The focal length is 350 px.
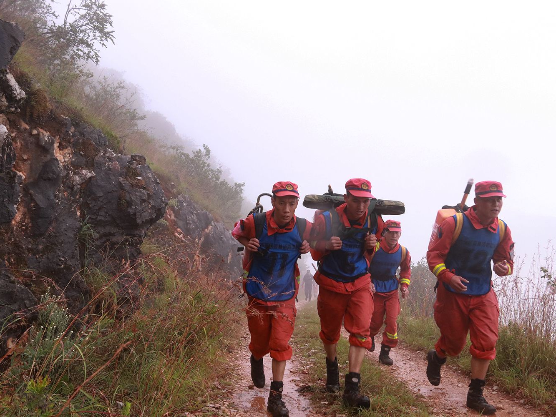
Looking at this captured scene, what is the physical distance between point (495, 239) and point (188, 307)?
3530 mm

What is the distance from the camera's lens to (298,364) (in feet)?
18.2

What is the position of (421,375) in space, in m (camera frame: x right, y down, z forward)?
(2.18, 2.54, 5.40)

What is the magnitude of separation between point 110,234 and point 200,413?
3.19 metres

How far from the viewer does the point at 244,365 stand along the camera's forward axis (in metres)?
5.37

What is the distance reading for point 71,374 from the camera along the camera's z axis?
2714 mm

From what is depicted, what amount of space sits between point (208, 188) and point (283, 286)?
1287 centimetres

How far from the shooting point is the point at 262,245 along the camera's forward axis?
13.2ft

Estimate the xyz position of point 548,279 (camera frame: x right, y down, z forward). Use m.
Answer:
(3.49, 0.92, 4.59)

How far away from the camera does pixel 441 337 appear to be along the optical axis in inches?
178

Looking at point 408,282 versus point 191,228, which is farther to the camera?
point 191,228

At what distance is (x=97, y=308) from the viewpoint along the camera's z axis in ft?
14.3

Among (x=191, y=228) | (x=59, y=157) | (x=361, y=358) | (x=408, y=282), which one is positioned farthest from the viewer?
(x=191, y=228)

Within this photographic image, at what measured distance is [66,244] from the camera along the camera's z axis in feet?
13.8

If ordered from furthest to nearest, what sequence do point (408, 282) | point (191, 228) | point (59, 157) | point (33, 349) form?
point (191, 228) > point (408, 282) > point (59, 157) > point (33, 349)

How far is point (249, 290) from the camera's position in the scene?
4112mm

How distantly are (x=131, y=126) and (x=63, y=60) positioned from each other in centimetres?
474

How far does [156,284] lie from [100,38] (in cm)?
798

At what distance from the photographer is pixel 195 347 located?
3.54m

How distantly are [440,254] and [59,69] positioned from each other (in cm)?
764

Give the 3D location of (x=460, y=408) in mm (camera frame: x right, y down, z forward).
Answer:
(2008, 2204, 3906)

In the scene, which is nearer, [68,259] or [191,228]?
[68,259]
